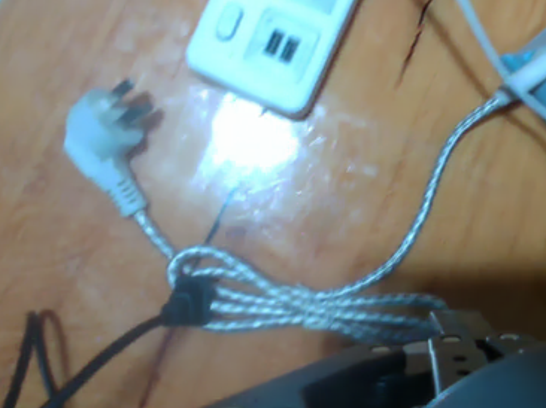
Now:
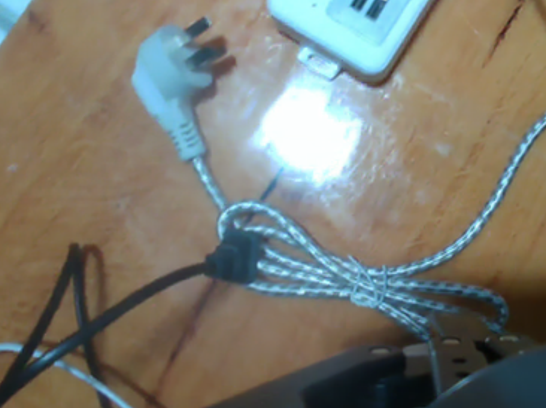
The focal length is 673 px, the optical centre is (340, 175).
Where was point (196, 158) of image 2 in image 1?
[138, 212]
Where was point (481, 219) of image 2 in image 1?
[413, 231]
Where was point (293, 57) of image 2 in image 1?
[218, 102]
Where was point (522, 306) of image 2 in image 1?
[462, 304]
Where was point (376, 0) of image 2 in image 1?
[288, 43]
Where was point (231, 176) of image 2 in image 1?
[175, 224]
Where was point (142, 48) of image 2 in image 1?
[71, 114]
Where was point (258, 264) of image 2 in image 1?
[212, 305]
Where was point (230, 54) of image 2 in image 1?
[157, 108]
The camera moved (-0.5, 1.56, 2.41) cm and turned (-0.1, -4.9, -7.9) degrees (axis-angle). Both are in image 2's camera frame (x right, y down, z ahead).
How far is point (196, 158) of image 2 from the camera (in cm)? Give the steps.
Match in image 1: (138, 212)
Lens distortion: small
Corrected for the turn = (138, 212) rotated by (0.1, 4.9, 7.9) degrees = (196, 186)
Disparity in y = 186 - 158 = 28 px
Pixels from centre = 186 - 175 = 11 px
Depth = (focal length · move down - pixels from centre · move ahead) / disparity = (673 · 1.56 - 11 · 2.41) / 28 = (1049.88 - 26.51) / 28 = 1023.37 / 28 = 36.5 cm
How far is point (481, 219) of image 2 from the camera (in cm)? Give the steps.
Match in image 1: (413, 231)
Lens distortion: small
Corrected for the turn = (413, 231) rotated by (0.1, 4.9, 7.9) degrees = (463, 244)
Disparity in y = 244 - 219 = 25 px
Pixels from centre = 244 - 175 = 69 px
Depth = (focal length · move down - pixels from centre · move ahead) / disparity = (673 · 1.56 - 69 · 2.41) / 25 = (1049.88 - 166.29) / 25 = 883.59 / 25 = 35.3 cm
